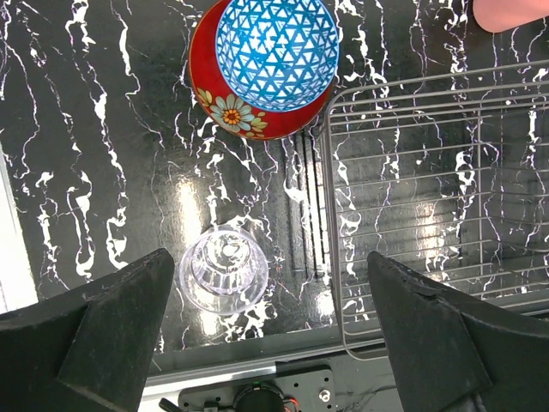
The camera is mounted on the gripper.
If the camera wanted to lean toward the rack at pixel (446,197), which way would it lean, left or right? right
Answer false or true: in the wrist camera view, the gripper is to the right of the tumbler at pixel (223,269). true
